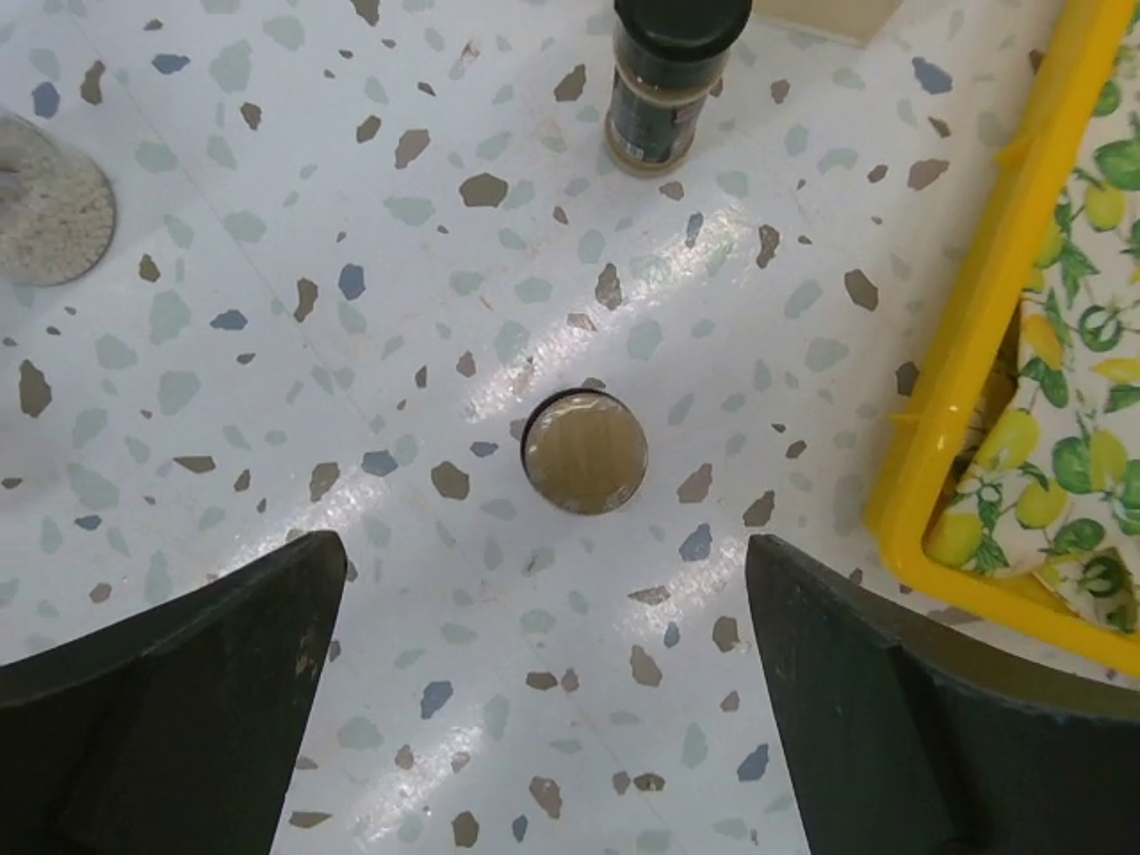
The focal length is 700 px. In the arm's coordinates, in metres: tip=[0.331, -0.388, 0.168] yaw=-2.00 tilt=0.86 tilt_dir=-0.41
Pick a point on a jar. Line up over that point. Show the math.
Jar: pixel (57, 200)
Going straight down, the gripper lands at: (564, 495)
Error right in the image ≈ -0.199 m
Error up in the image ≈ 0.118 m
Image right, in the arm's axes = (cos(yaw), sin(yaw)) = (cos(-2.00), sin(-2.00)) = (-0.416, -0.909)
Image up, in the arm's axes = (-sin(yaw), cos(yaw)) = (0.909, -0.416)
Move = error right × image right + error up × image up = -0.199 × (-0.416, -0.909) + 0.118 × (0.909, -0.416) = (0.190, 0.132) m
New position = tip + move = (0.331, -0.388) + (0.190, 0.132) = (0.521, -0.256) m
Length of the move = √(0.190² + 0.132²) = 0.231 m
Lined up already (within 0.02 m)? 0.231 ≥ 0.02, so no
